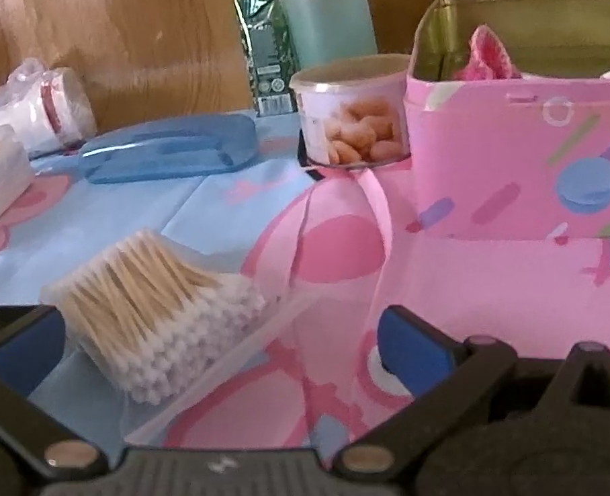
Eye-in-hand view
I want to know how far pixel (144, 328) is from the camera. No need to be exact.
17 cm
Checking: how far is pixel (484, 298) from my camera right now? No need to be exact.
19 cm
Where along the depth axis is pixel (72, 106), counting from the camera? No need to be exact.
47 cm
